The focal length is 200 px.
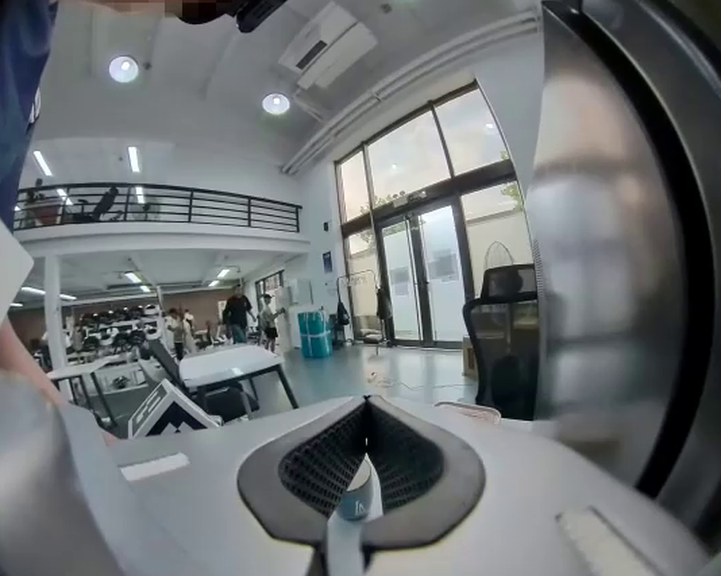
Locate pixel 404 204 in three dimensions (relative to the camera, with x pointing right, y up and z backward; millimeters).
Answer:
(770, 1492, -3433)

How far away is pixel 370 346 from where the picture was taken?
4036mm

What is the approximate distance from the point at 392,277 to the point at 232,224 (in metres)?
3.484

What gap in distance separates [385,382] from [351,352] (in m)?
1.529

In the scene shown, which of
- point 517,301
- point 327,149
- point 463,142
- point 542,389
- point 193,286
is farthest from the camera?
point 193,286

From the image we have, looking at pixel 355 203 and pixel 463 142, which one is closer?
pixel 463 142

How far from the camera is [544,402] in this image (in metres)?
0.214

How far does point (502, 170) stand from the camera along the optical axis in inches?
89.74

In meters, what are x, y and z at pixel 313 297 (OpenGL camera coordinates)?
(-1.150, -0.229, -4.946)

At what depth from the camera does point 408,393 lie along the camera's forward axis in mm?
1960

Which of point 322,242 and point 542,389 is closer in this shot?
point 542,389

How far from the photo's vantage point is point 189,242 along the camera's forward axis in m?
3.064

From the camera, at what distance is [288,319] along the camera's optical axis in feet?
16.086

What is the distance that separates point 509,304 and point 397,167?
11.800 feet

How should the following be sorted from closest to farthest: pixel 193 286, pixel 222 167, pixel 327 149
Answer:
pixel 222 167 → pixel 327 149 → pixel 193 286

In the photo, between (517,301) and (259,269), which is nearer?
(517,301)

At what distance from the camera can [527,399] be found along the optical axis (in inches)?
26.77

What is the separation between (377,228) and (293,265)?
2.783 m

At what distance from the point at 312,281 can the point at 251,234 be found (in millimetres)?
1783

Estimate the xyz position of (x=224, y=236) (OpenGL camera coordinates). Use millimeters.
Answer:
(-2670, 1026, -3563)

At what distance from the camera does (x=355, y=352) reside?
3.721 metres

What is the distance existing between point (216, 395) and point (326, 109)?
5461mm

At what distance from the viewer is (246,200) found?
4129 millimetres
